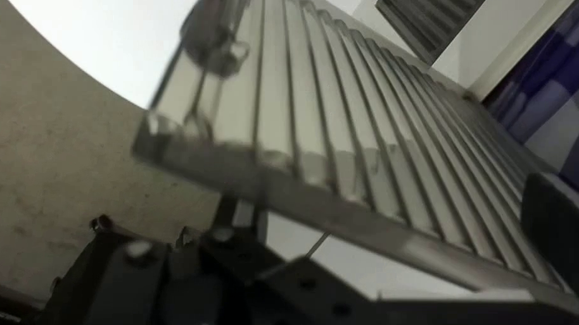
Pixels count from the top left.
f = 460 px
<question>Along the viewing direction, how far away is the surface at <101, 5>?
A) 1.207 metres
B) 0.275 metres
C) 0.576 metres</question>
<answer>C</answer>
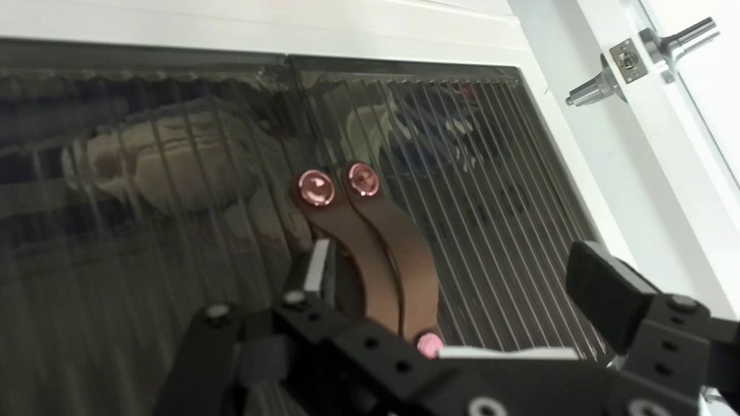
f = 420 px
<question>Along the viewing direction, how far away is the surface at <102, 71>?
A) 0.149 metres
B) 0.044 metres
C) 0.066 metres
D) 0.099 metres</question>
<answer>A</answer>
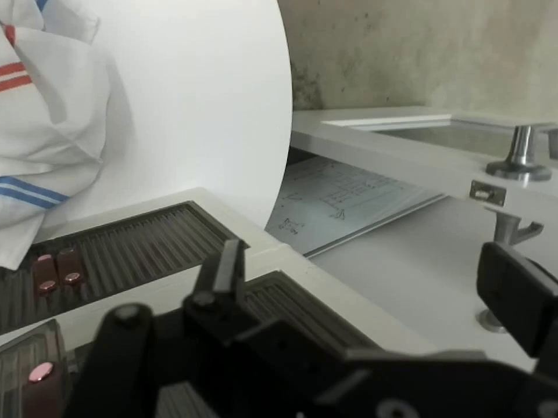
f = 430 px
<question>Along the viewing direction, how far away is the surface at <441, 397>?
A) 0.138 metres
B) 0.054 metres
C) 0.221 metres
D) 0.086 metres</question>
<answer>D</answer>
